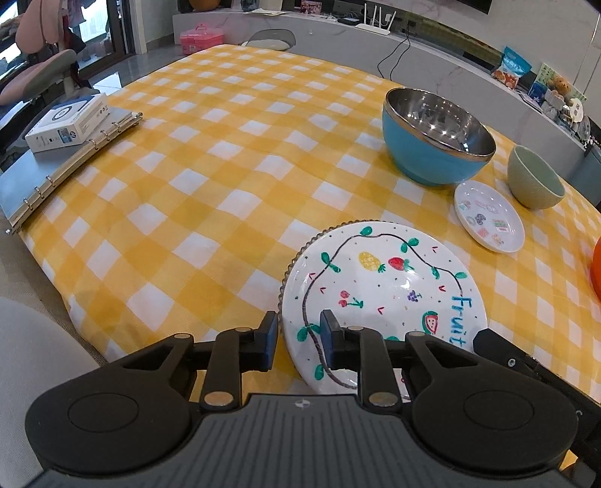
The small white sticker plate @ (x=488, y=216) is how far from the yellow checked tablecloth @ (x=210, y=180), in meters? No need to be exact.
~0.28 m.
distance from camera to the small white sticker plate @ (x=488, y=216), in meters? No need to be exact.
~0.25 m.
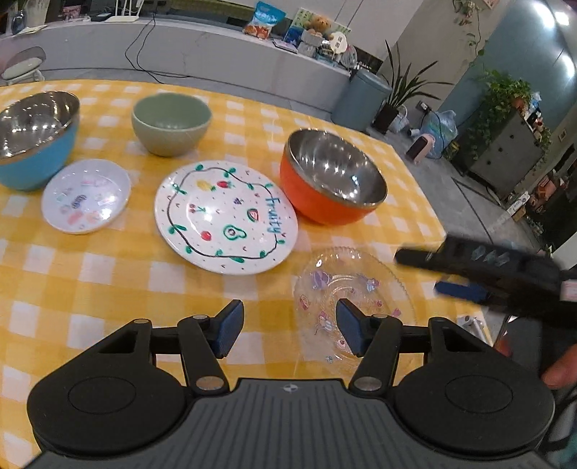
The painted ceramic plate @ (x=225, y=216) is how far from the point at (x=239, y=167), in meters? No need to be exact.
~0.07 m.
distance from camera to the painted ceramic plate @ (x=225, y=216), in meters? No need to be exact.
~0.26 m.
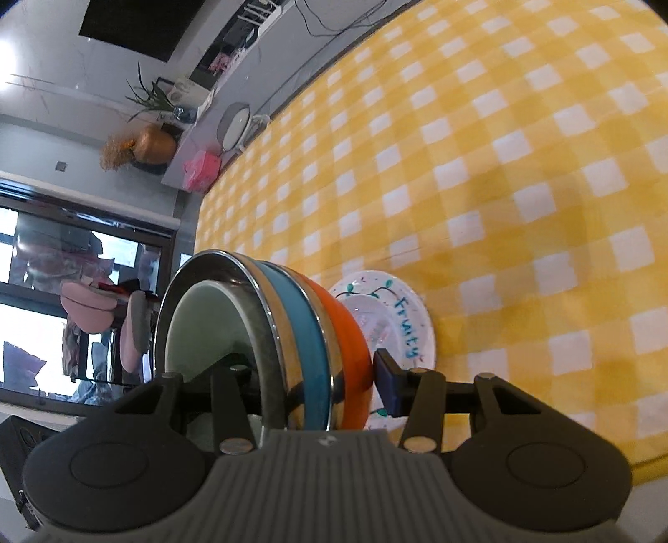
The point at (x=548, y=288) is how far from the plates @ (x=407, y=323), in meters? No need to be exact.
~0.11 m.
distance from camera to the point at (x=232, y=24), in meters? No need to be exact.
~1.27 m.
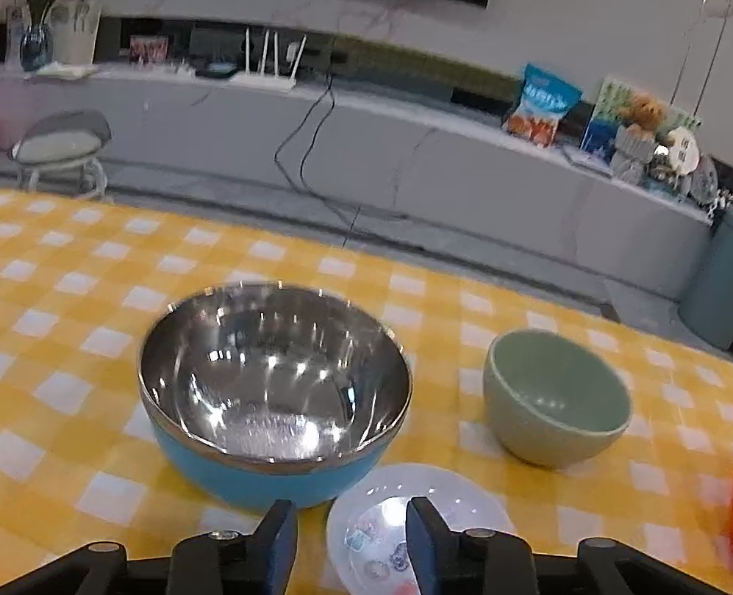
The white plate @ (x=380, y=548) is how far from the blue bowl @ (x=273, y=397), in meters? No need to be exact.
~0.09 m.
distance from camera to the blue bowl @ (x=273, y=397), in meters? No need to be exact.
~0.27 m.
